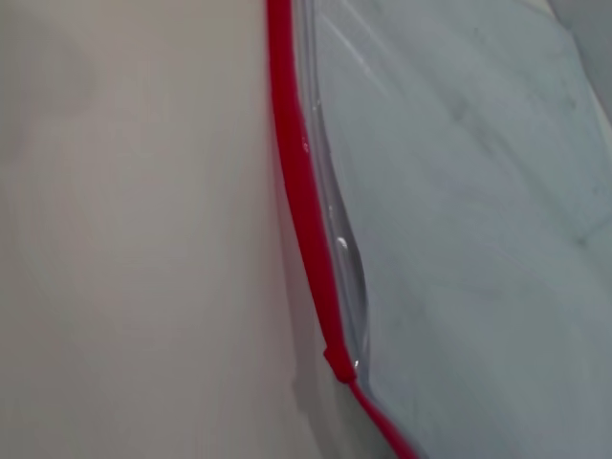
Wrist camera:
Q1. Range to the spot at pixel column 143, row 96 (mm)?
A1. 193 mm

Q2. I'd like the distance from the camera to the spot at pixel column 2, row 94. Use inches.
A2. 6.6 in

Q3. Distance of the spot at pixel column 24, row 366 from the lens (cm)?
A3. 15.1 cm

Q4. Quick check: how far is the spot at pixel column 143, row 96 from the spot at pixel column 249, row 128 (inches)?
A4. 1.5 in

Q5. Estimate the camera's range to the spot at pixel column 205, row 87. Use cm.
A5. 20.7 cm

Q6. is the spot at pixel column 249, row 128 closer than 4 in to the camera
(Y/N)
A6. N

